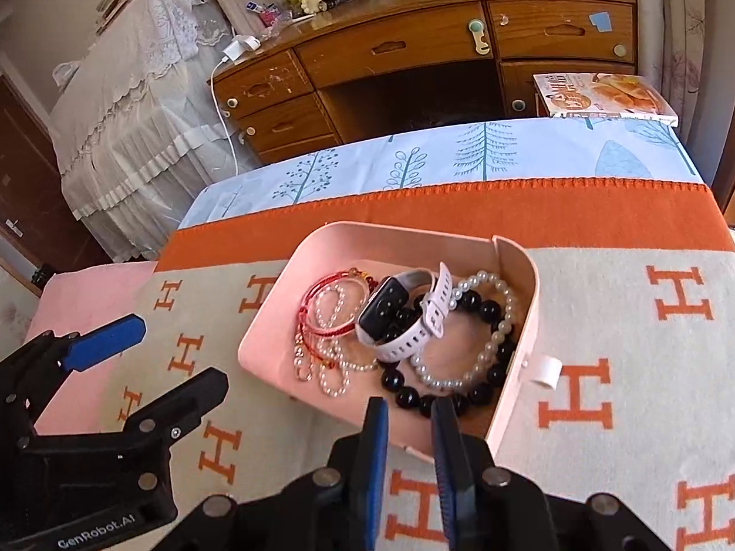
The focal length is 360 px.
The wooden dresser seen at 356,72 is the target; the vertical direction the pink-strapped watch seen at 372,326 needs to travel in the image is up.
the pink-strapped watch seen at 372,326 is the destination; in depth from the camera, the wooden dresser seen at 356,72 goes closer
